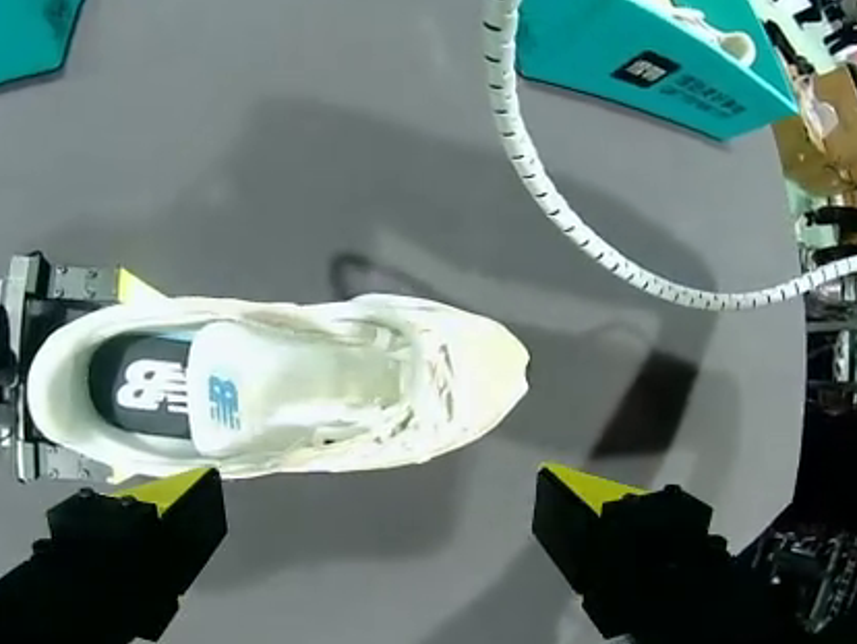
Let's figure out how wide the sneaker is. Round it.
8 centimeters
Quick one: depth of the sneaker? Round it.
21 centimeters
